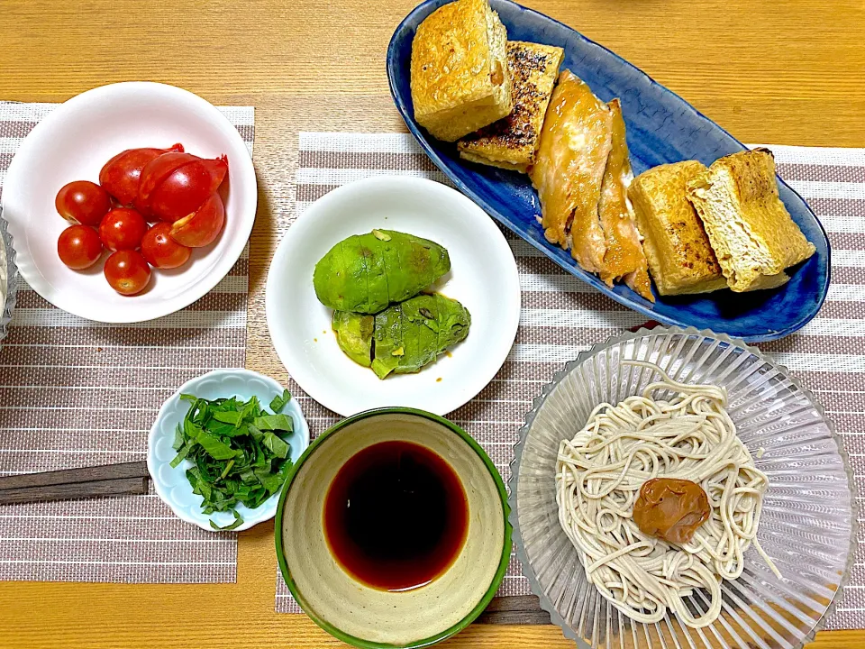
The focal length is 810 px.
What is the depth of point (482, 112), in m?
0.479
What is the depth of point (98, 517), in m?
0.509
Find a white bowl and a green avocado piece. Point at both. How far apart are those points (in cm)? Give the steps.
White bowl: pixel (462, 284), depth ≈ 52.1 cm
Green avocado piece: pixel (377, 269), depth ≈ 48.0 cm
Offset across the image ≈ 5.2 cm
Depth offset = 52.1 − 48.0 = 4.1 cm
Straight-line distance = √(offset across the image² + depth offset²) = √(5.2² + 4.1²) = 6.6 cm
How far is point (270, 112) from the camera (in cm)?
52.9
